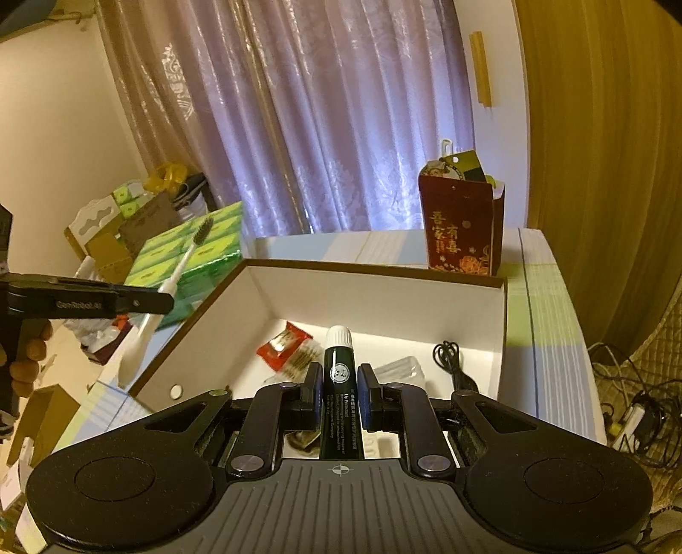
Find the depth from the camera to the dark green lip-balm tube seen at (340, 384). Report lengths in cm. About 11.7 cm.
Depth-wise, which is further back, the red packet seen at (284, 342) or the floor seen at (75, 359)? The floor.
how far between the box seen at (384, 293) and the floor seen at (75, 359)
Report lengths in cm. About 137.0 cm.
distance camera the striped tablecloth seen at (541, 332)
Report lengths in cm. About 35.4 cm.
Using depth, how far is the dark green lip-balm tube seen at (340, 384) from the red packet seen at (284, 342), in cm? About 30.8 cm.
